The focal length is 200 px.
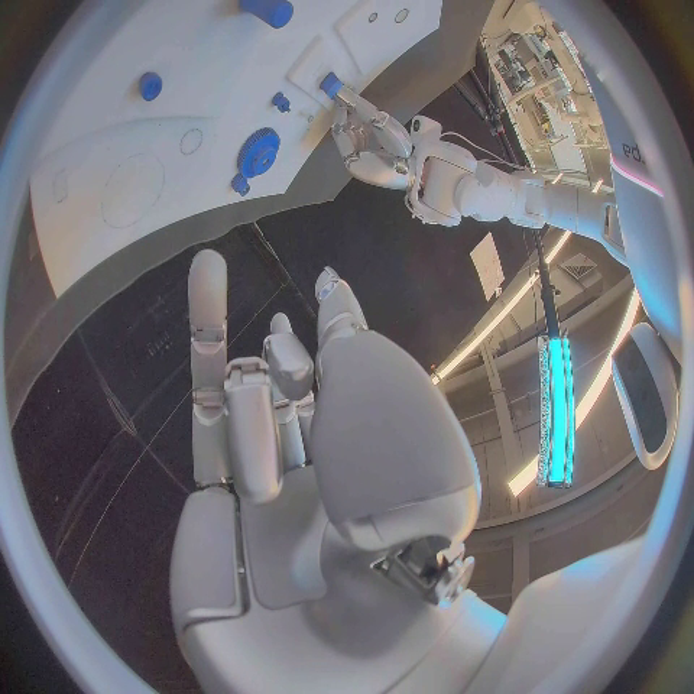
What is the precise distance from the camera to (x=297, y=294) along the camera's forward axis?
3.329 ft

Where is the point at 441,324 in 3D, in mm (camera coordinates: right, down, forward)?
(608, -103, 1081)

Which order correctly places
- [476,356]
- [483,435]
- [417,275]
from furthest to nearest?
[476,356]
[483,435]
[417,275]

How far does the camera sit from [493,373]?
2.27m

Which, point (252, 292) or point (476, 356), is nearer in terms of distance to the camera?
point (252, 292)

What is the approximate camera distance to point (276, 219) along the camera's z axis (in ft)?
2.85

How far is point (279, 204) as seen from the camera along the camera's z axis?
39.2 centimetres

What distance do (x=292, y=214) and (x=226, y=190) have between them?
74.3cm

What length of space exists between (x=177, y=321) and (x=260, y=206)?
1.654 feet

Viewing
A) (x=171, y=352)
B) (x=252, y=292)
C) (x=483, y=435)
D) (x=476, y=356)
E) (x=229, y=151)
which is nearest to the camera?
(x=229, y=151)

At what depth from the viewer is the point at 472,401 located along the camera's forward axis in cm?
257.1

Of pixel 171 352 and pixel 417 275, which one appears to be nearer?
pixel 171 352

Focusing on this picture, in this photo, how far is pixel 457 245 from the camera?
0.93 m

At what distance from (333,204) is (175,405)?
0.94m

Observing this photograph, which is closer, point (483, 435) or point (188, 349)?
point (188, 349)

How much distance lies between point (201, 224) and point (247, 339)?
1.971ft

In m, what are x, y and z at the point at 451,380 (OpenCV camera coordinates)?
(1.853, 0.468, 2.926)

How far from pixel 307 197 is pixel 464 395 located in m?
3.23

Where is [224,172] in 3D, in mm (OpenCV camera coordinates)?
(-141, -169, 177)

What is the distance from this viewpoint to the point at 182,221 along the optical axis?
179mm

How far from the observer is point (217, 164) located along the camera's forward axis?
0.513 ft

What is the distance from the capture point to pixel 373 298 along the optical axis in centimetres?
103.2

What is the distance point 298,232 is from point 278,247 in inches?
5.06
